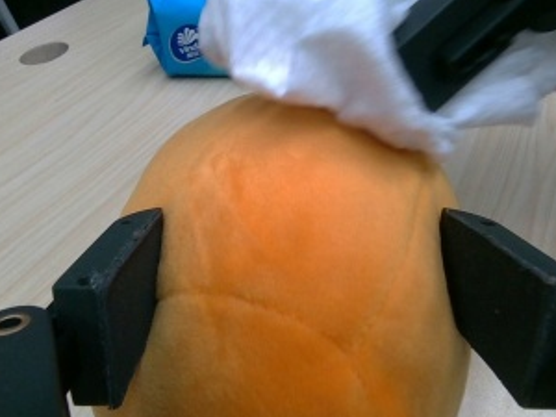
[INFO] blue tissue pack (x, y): (182, 36)
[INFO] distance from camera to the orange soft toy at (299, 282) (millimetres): 73
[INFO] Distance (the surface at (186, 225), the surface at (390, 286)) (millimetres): 42
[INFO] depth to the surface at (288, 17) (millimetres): 85
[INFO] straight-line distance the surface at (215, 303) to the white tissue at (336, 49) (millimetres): 56
